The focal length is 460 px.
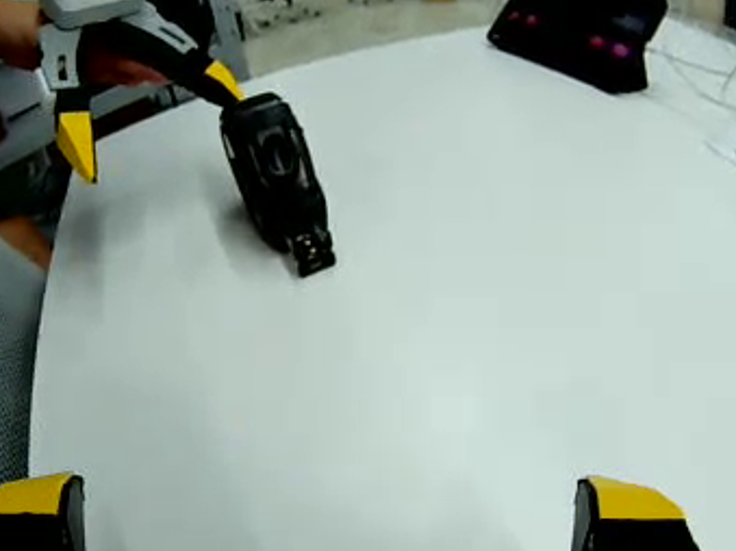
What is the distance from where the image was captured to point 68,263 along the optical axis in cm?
29.8

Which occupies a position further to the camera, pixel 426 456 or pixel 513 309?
pixel 513 309

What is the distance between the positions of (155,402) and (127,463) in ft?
0.12

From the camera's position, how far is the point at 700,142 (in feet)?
1.12

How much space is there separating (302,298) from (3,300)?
0.762ft

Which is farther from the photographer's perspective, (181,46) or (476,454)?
(181,46)

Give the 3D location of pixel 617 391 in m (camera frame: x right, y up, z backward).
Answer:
(0.117, -0.055, -0.187)

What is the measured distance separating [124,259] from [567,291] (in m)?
0.28

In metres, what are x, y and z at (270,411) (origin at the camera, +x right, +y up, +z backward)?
(-0.043, -0.062, -0.198)

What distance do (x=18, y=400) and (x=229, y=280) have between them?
0.561 ft

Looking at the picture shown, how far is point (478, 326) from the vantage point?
22.4cm

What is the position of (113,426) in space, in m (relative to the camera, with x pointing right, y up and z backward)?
(-0.123, -0.076, -0.192)

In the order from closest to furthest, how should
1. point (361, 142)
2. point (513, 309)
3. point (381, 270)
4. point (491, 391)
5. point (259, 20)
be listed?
point (491, 391) → point (513, 309) → point (381, 270) → point (361, 142) → point (259, 20)

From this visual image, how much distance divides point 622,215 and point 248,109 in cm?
25.1

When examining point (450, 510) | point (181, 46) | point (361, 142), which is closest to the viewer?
point (450, 510)

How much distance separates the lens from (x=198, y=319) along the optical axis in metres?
0.24

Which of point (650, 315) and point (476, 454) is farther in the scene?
point (650, 315)

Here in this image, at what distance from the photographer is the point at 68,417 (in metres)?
0.20

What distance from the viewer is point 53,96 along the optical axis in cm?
23.6

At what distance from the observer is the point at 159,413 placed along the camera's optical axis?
0.20 metres

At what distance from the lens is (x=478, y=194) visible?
0.30 metres

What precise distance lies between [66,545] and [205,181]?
0.33 metres

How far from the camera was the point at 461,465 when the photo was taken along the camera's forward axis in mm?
173
